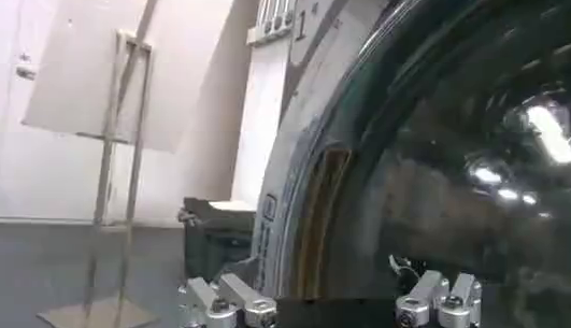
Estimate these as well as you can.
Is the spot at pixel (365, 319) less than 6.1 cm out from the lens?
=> Nope
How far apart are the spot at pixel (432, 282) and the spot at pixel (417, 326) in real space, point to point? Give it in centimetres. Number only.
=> 2.5
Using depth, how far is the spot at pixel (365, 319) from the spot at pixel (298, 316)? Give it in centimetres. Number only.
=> 2.7
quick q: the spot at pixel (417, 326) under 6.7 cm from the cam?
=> Nope
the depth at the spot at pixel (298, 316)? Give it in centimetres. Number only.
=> 13.9
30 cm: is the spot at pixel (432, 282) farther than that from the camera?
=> Nope
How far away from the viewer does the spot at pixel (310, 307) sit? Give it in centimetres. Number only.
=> 14.5
